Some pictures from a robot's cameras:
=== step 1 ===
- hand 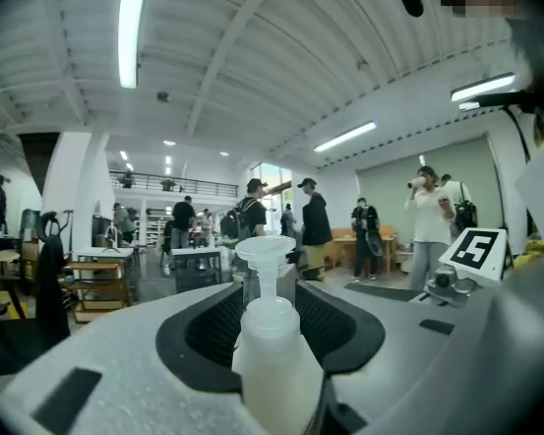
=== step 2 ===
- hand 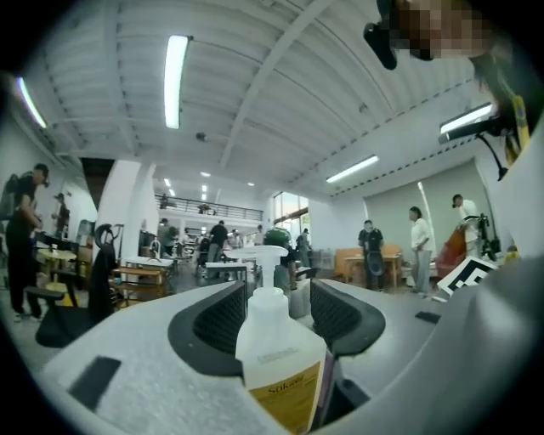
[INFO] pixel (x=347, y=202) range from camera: 4.10 m
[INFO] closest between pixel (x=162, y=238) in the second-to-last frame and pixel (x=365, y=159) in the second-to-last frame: pixel (x=162, y=238) in the second-to-last frame
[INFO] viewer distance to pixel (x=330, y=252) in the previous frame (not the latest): 3.97 m
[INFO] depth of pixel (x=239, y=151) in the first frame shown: 2.88 m
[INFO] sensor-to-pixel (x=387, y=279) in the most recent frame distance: 2.29 m
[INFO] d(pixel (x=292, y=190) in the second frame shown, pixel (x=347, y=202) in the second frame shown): 2.05 m
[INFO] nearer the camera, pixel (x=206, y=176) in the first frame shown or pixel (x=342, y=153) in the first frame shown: pixel (x=342, y=153) in the first frame shown
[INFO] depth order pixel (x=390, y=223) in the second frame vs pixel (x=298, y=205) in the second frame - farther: pixel (x=298, y=205) in the second frame
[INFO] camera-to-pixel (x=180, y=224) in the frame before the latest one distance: 2.75 m
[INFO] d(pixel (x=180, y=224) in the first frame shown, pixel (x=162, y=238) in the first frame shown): 0.52 m
